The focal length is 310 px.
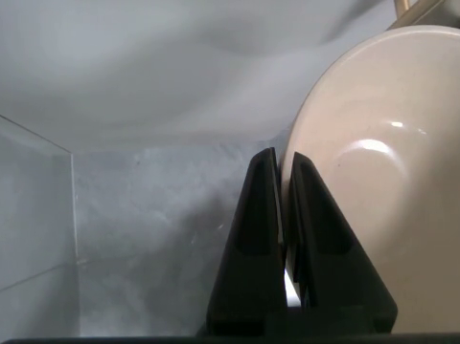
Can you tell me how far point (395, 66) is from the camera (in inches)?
5.56

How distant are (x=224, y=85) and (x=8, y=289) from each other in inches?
15.76

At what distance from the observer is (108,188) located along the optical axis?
727mm

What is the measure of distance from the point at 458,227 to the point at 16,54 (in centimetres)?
33.1

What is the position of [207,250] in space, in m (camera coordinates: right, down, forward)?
(-0.052, 0.188, 0.744)

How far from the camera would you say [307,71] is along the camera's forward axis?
336 millimetres

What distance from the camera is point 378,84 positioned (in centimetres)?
15.0

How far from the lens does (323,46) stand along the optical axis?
0.283 meters

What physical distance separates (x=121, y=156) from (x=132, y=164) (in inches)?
1.27

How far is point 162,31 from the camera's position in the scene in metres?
0.239

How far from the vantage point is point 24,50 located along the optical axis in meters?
0.253

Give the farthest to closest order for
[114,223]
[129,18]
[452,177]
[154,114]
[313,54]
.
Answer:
[114,223] > [154,114] > [313,54] > [129,18] > [452,177]

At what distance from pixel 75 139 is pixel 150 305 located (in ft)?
1.321

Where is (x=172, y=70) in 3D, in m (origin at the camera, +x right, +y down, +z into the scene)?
(-0.055, -0.097, 0.305)

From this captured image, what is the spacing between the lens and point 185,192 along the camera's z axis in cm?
75.2

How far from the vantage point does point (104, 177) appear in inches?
28.71

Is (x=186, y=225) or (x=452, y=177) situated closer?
(x=452, y=177)

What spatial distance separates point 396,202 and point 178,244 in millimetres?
619

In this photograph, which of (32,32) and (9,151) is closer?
(32,32)

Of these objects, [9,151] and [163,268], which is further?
[163,268]

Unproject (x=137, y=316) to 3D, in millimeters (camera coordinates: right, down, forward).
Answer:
(-203, 319, 702)

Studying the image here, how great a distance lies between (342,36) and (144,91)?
0.701ft

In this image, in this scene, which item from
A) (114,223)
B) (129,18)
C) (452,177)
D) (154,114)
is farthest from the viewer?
(114,223)
